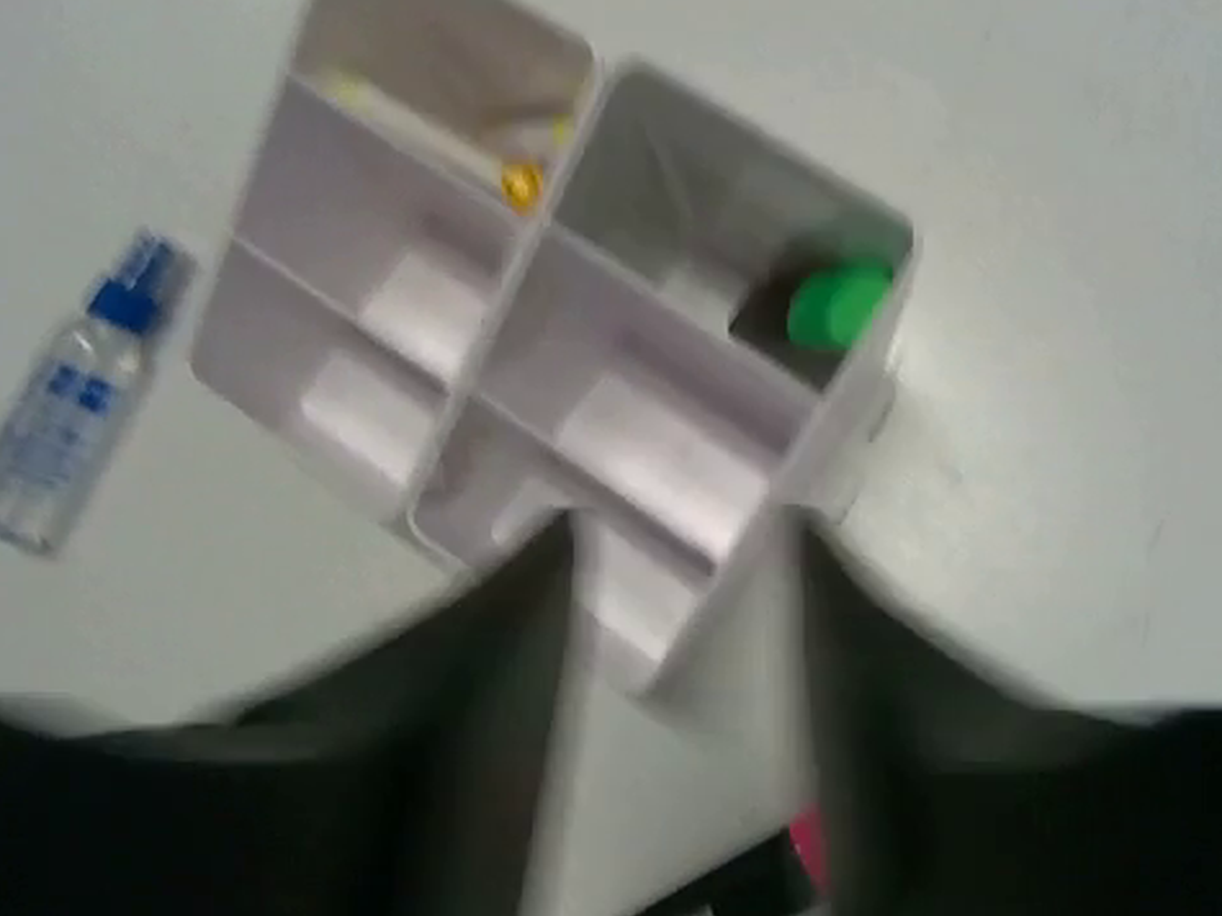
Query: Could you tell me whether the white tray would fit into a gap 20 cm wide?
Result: Yes.
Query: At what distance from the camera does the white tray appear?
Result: ~29.5 cm.
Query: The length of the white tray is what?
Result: ~22.5 cm.
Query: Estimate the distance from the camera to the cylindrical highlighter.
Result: ~33.7 cm.
